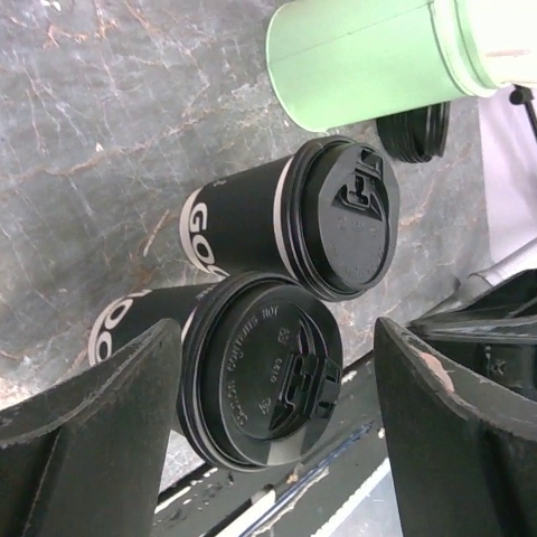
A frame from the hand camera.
- In order to align with the lid at (351, 190), should the arm translate left or right?
A: right
B: left
- A
- If the gripper were to line up with the green cup at (370, 58), would it shift left or right?
A: right
B: left
- A
- how far do I still have to push forward to be even with the green cup at (370, 58)
A: 23.5 cm
B: 14.7 cm
- A
- How far back from the lens is the lid at (351, 190)?
A: 50.9 cm
B: 25.4 cm
C: 35.9 cm
D: 17.9 cm
- B
